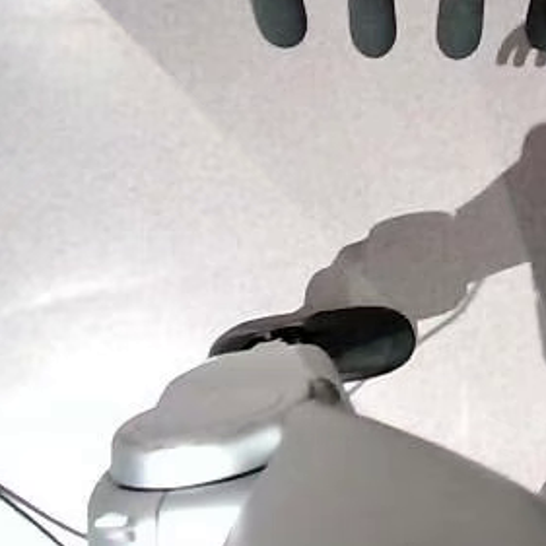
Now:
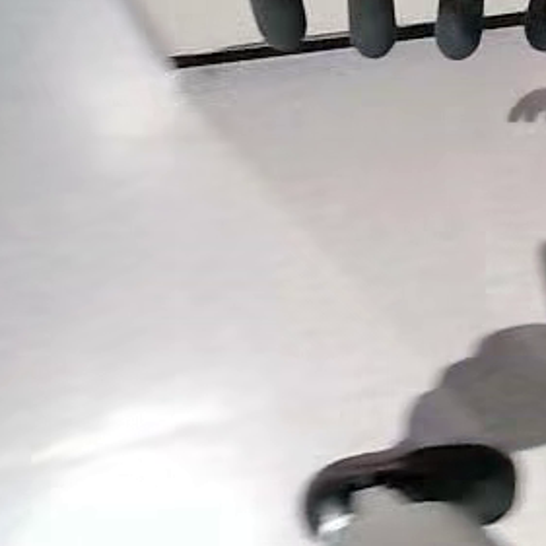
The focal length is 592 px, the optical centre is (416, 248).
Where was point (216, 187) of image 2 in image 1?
[104, 64]
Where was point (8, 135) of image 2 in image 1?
out of view
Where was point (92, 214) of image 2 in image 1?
out of view
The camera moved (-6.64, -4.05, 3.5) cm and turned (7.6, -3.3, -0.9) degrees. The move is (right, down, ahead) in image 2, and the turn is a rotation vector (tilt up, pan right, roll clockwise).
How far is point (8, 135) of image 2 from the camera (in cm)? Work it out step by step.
In image 1: out of view, so can't triangulate
Estimated depth: about 56.8 cm
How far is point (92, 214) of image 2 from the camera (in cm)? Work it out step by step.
In image 1: out of view, so can't triangulate
Estimated depth: about 54.3 cm
